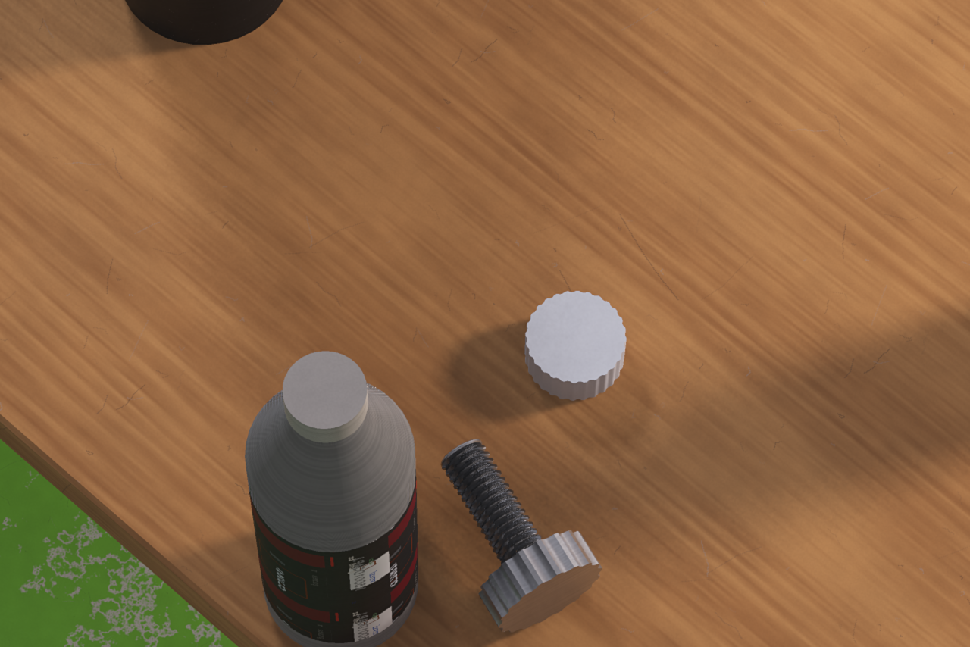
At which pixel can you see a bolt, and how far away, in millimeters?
(524,557), 1371 millimeters

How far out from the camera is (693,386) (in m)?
1.453

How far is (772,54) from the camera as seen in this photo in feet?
4.979

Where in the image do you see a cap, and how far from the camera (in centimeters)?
[575,345], 143.9 centimeters

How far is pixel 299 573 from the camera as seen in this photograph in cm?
132.4

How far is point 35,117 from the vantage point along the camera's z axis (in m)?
1.502

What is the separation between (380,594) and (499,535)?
2.55 inches

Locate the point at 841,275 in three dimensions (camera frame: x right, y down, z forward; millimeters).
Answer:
(151, -20, 1474)

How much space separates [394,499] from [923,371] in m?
0.283

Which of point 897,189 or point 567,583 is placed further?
point 897,189

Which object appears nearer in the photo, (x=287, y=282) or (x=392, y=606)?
(x=392, y=606)

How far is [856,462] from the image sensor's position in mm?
1439

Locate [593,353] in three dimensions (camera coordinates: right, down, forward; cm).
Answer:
(4.5, 1.2, 143.8)

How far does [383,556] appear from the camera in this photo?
131.8cm

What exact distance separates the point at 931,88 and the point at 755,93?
7.7 cm

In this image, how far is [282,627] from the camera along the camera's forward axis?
140.3 cm

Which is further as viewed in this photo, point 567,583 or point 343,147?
point 343,147

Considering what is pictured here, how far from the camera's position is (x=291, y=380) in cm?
123.6

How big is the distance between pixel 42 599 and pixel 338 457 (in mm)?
981
